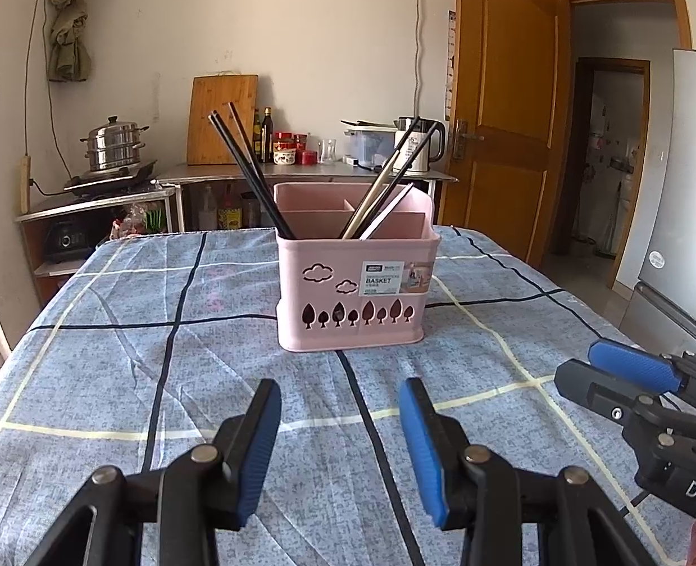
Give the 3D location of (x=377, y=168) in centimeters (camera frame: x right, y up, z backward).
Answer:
(11.7, 45.3, -132.2)

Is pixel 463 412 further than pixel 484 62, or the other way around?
pixel 484 62

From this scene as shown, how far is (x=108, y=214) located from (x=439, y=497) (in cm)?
153.1

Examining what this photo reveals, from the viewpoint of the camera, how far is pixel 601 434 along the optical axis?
0.726 ft

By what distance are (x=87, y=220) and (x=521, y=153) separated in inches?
80.68

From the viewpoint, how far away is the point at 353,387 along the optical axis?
278 mm

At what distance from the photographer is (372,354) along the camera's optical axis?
12.62 inches

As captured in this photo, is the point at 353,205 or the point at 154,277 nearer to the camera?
the point at 353,205

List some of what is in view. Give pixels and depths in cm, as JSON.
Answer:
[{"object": "basket", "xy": [353, 285], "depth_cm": 30.7}, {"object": "desk", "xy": [118, 390], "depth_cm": 23.9}]

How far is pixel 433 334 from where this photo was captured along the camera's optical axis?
361 millimetres

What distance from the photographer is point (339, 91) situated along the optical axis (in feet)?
5.00

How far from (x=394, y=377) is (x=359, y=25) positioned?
5.794ft

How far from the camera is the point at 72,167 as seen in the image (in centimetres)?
125.6

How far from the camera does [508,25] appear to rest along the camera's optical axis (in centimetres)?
119.9

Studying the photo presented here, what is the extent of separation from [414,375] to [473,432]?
7.7 centimetres

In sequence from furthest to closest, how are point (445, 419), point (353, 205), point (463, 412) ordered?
point (353, 205) > point (463, 412) > point (445, 419)

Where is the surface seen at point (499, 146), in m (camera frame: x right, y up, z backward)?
(0.735, 0.669, -1.477)

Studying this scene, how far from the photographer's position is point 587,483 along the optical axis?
0.06 meters
